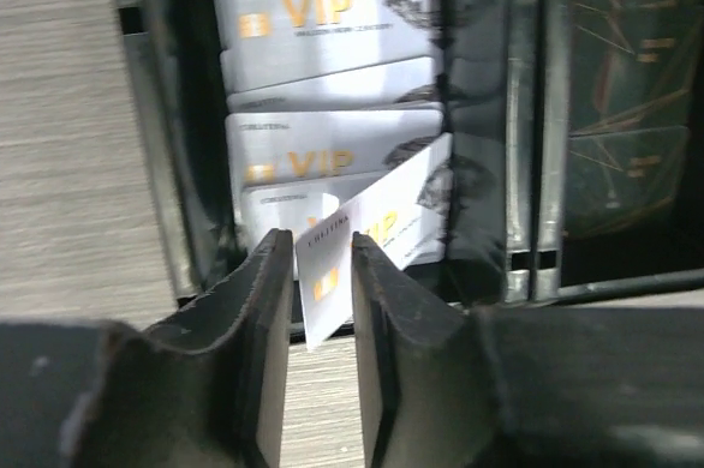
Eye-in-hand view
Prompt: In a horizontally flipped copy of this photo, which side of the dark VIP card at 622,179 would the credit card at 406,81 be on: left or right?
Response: right

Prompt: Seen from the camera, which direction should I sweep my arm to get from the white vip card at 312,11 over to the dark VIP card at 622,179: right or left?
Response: right

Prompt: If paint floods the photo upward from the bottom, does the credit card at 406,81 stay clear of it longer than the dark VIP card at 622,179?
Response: yes

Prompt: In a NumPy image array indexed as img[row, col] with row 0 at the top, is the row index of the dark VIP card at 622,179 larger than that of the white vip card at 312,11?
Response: yes

